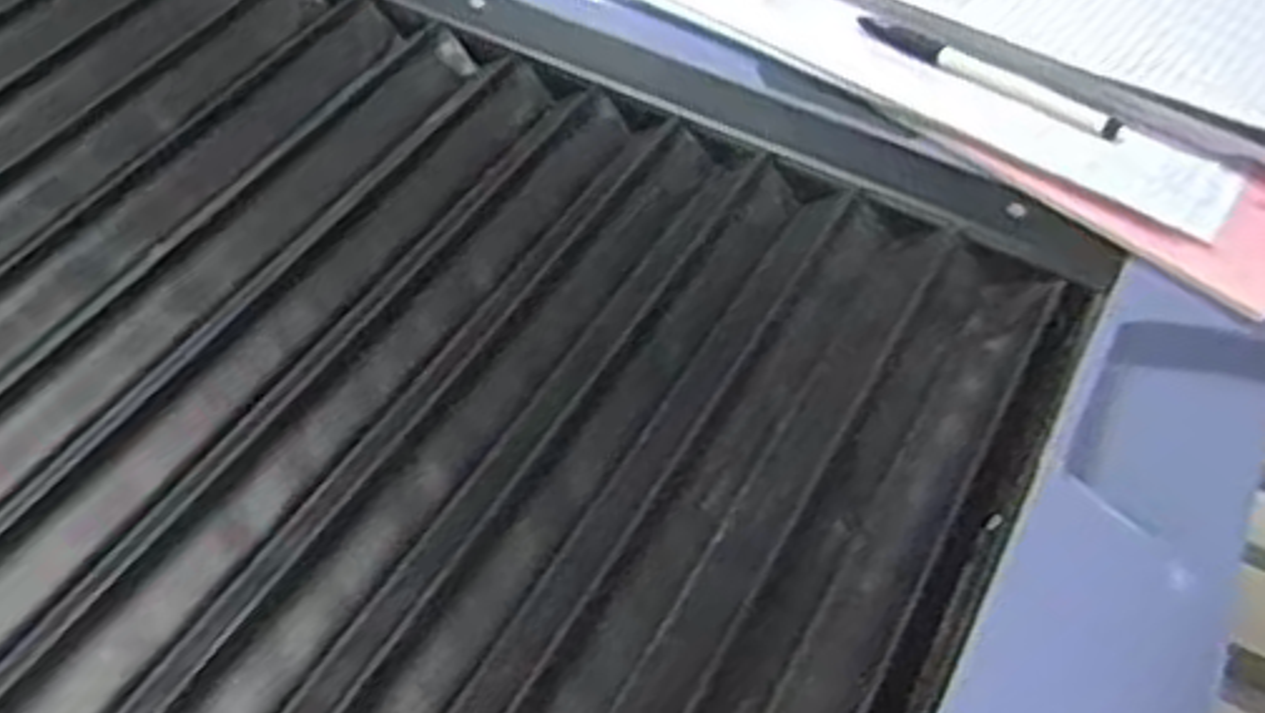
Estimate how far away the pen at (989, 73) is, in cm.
69.8
